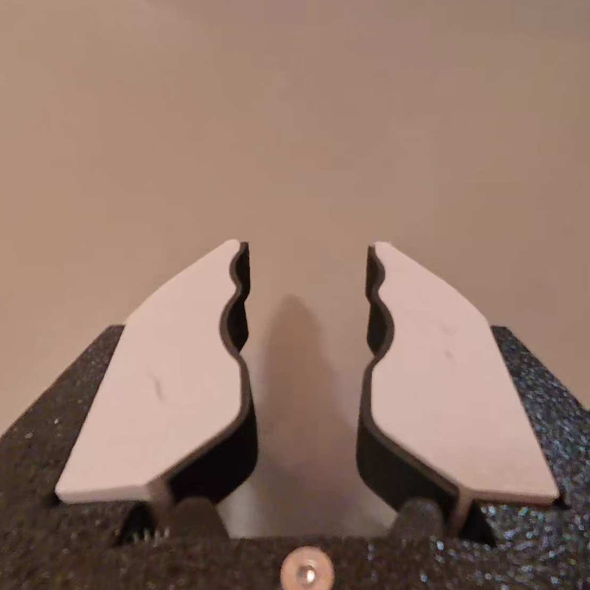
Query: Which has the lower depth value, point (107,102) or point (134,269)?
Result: point (134,269)
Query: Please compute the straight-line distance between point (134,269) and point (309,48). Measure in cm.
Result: 15.6
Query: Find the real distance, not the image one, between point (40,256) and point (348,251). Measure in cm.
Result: 13.6
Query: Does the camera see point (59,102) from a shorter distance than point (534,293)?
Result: no
